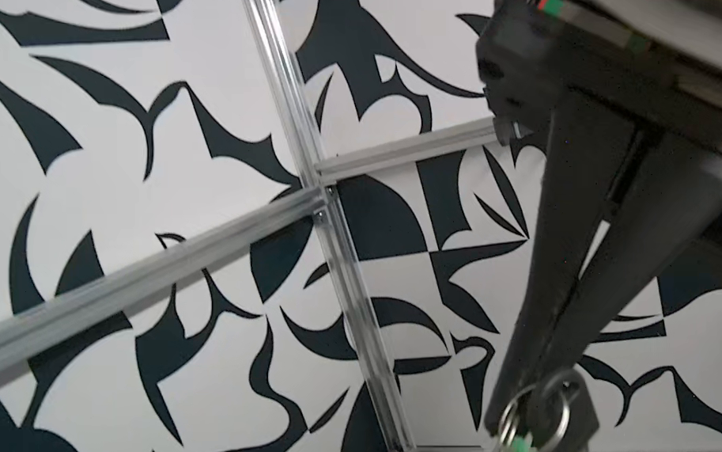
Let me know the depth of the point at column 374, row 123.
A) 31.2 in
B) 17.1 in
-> A)
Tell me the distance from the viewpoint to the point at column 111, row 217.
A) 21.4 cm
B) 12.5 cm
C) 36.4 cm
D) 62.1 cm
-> D)
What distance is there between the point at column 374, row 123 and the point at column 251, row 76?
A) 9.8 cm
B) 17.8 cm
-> B)
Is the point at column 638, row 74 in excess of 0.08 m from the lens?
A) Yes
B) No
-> A)
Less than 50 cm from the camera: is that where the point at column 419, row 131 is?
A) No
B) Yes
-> A)
